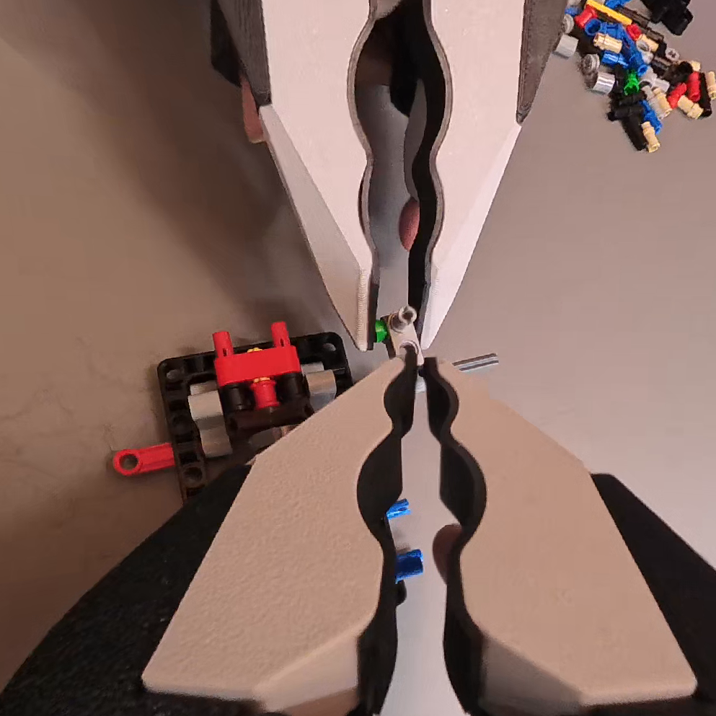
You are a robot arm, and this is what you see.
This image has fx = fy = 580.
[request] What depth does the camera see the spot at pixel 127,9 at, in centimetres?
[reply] Close to 24.2 cm.
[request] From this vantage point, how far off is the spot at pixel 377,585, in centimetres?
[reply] 7.3 cm from the camera.
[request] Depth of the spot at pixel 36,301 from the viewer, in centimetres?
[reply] That's 19.6 cm.
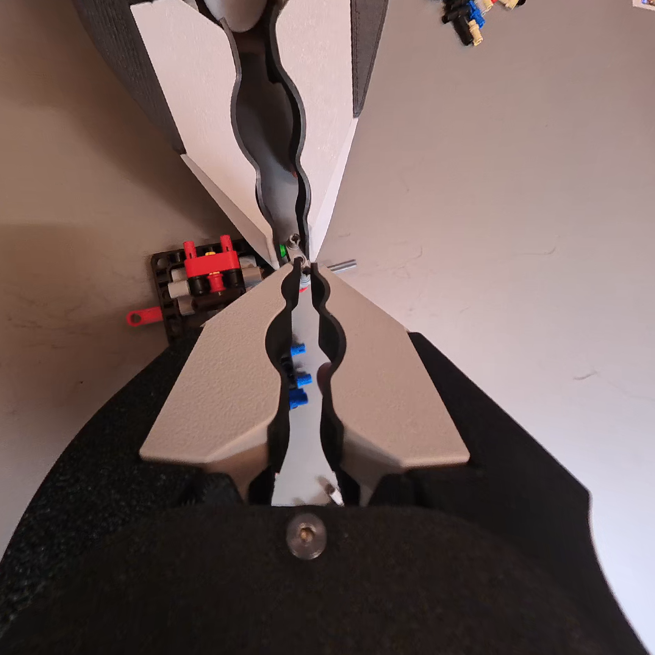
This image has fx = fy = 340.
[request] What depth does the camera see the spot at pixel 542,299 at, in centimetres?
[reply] Close to 20.8 cm.
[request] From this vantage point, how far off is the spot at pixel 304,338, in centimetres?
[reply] 18.2 cm from the camera.
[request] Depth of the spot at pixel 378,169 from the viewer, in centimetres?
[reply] That's 18.5 cm.
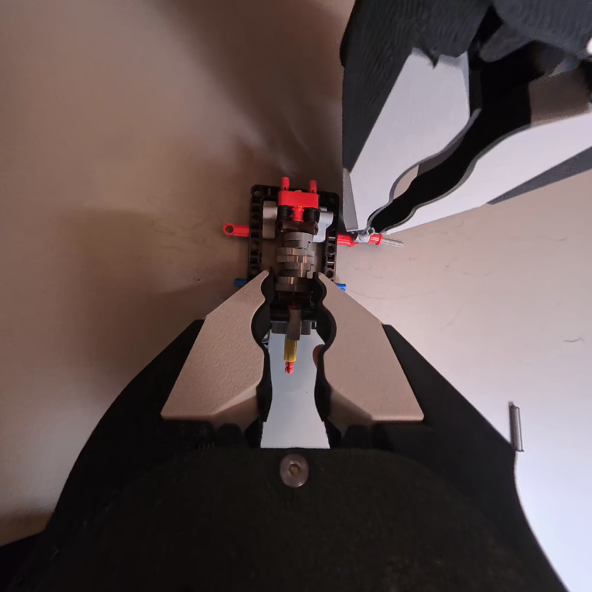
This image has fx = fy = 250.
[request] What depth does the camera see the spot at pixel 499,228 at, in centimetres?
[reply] Close to 18.0 cm.
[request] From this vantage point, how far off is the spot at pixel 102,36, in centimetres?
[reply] 15.3 cm from the camera.
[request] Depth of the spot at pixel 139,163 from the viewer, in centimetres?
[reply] That's 15.6 cm.
